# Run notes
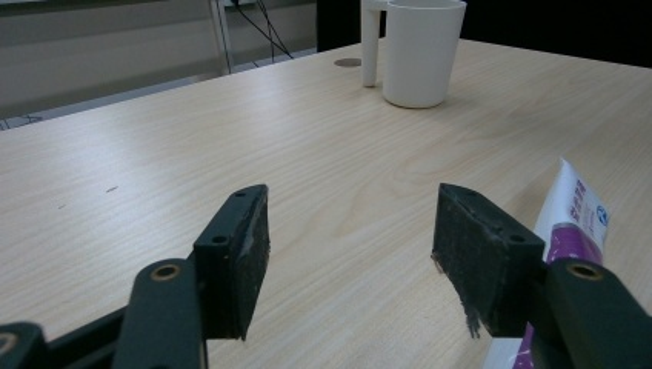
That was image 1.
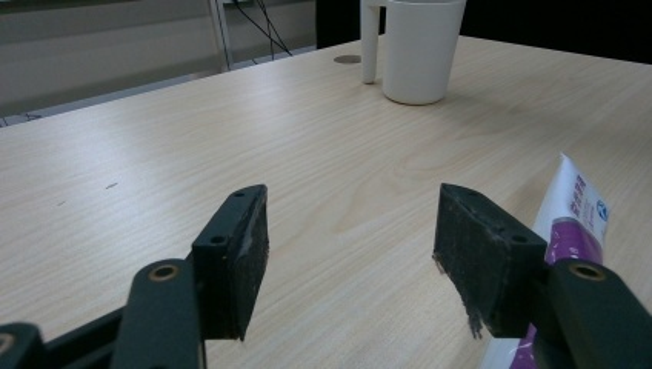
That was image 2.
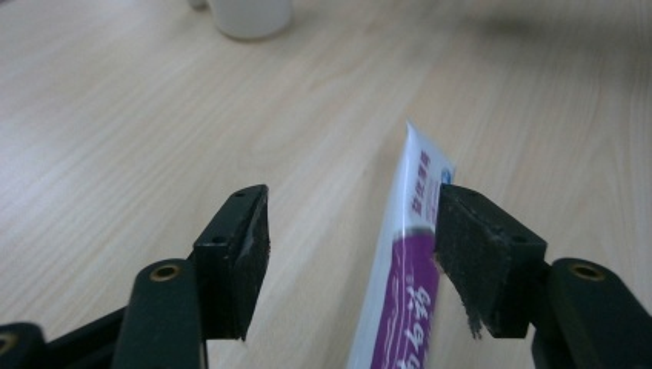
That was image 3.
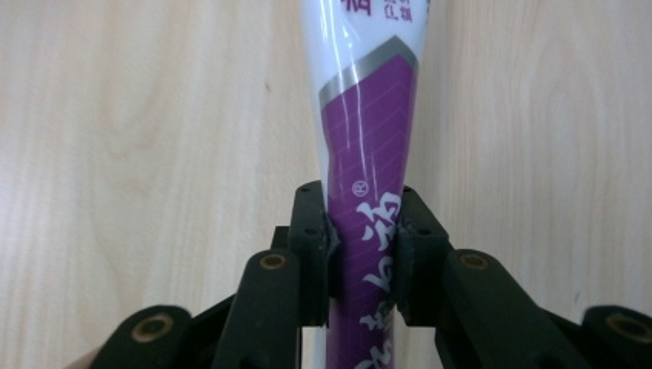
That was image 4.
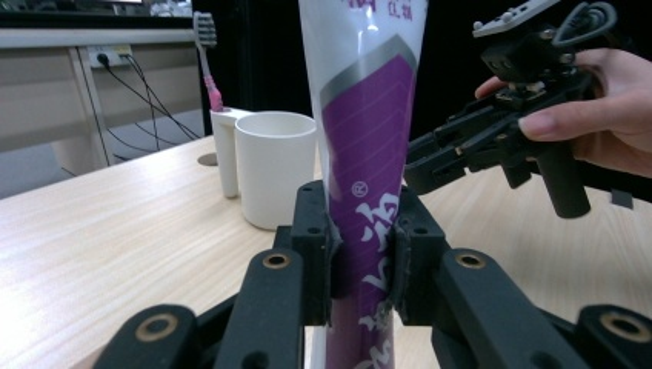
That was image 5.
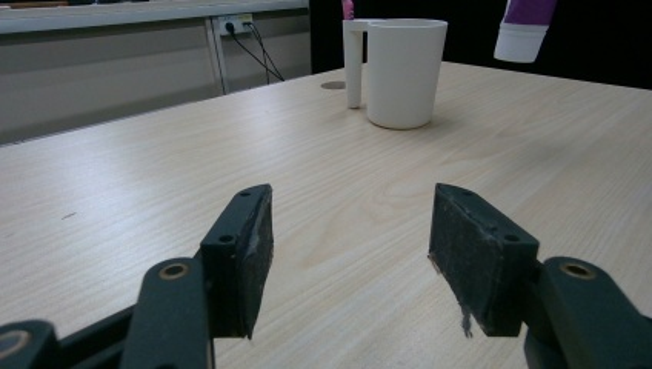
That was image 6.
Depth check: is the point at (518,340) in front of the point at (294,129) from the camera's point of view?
Yes.
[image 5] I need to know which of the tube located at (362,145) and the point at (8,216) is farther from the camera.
Probably the point at (8,216).
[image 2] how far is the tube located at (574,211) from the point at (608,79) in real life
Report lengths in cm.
It comes to 34.9 centimetres.
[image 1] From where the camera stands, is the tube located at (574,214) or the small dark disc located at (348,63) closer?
Pretty sure it's the tube.
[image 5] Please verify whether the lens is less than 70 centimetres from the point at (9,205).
Yes.
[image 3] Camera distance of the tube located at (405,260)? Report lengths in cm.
That's 14.4 centimetres.
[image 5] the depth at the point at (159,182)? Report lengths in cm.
Around 40.0 centimetres.
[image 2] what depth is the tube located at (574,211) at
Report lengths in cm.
16.9 centimetres, roughly.
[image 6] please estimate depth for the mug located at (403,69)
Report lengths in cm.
Somewhere near 30.8 centimetres.
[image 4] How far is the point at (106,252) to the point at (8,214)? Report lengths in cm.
5.5 centimetres
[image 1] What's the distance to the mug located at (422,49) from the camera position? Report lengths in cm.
Roughly 31.7 centimetres from the viewpoint.
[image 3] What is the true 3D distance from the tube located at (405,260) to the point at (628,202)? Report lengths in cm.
I'd say 15.1 centimetres.
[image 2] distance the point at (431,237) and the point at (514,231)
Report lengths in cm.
Close to 12.7 centimetres.
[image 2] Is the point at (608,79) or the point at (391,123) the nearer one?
The closer one is the point at (391,123).
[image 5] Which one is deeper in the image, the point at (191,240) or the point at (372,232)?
The point at (191,240) is further.
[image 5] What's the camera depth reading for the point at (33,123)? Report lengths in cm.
I'd say 123.3 centimetres.
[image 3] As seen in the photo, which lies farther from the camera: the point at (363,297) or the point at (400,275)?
Probably the point at (363,297).
